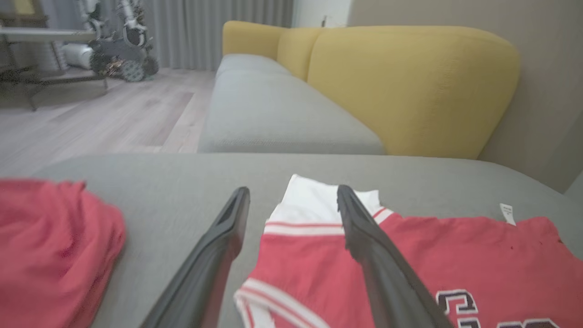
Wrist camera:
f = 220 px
Operator: Work out how far the surface at x=534, y=162 is from the camera's viewpoint. [millimeters] No need to be exact.
Robot: 616 millimeters
Operator: depth of the surface at x=173, y=23
[millimeters] No need to be exact.
Robot: 2866 millimeters
Operator: Distance, the surface at x=327, y=179 to the surface at x=490, y=118 in millimeters? No need to be exact.
Robot: 639 millimeters
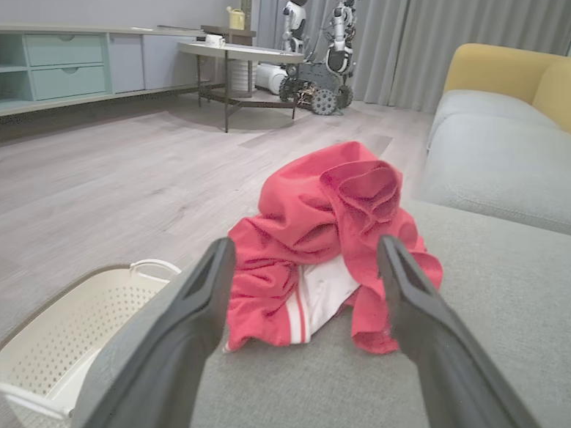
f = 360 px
Operator: Work out how far the surface at x=554, y=418 is from the camera's viewpoint. [millimeters] No need to be exact.
Robot: 237 millimeters
Operator: depth of the surface at x=346, y=306
[millimeters] No need to be exact.
Robot: 323 millimeters
Operator: Distance, the surface at x=146, y=79 to the surface at x=94, y=72 in millimeters? No need to be exact.
Robot: 361 millimeters
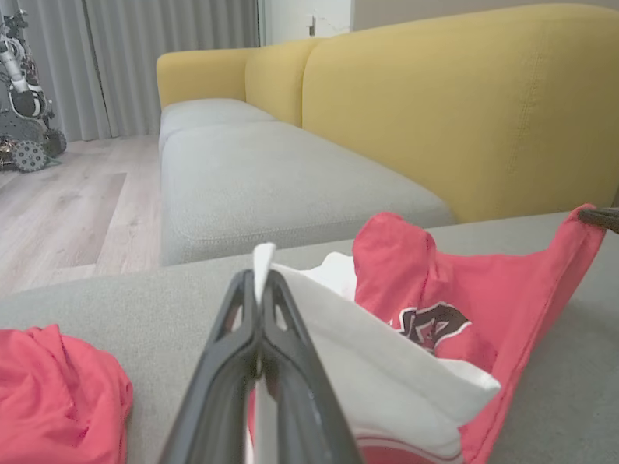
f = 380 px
Operator: Work out how far the surface at x=193, y=108 is from the camera's viewpoint. [millimeters] No need to be exact.
Robot: 2092 millimeters
Operator: depth of the surface at x=560, y=385
[millimeters] No need to be exact.
Robot: 296 millimeters
Operator: Distance, the surface at x=560, y=385 to the surface at x=533, y=450 in millimeters? No need to be exact.
Robot: 68 millimeters
